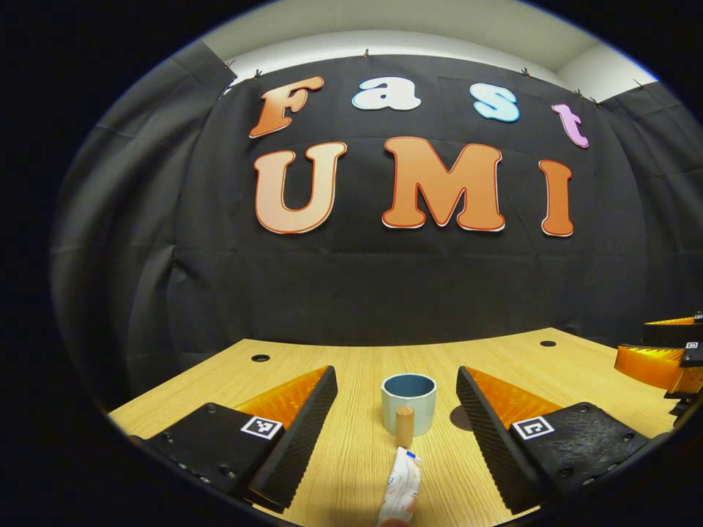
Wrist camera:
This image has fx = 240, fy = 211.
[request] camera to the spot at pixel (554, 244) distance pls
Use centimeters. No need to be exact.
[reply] 60 cm
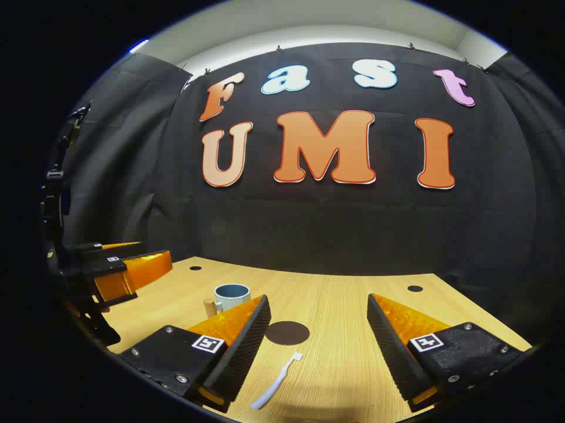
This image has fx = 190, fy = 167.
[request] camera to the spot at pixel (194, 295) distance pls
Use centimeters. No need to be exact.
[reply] 43 cm
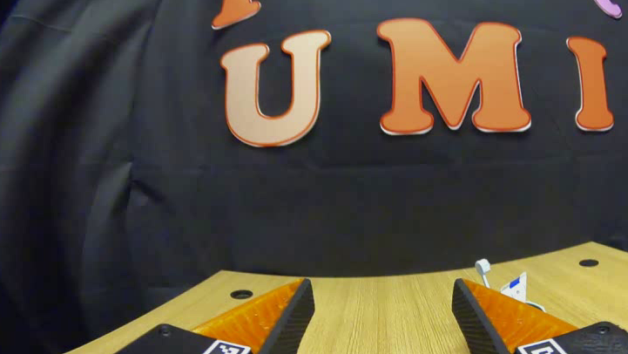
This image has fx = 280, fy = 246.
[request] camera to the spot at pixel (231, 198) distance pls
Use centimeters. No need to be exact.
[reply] 82 cm
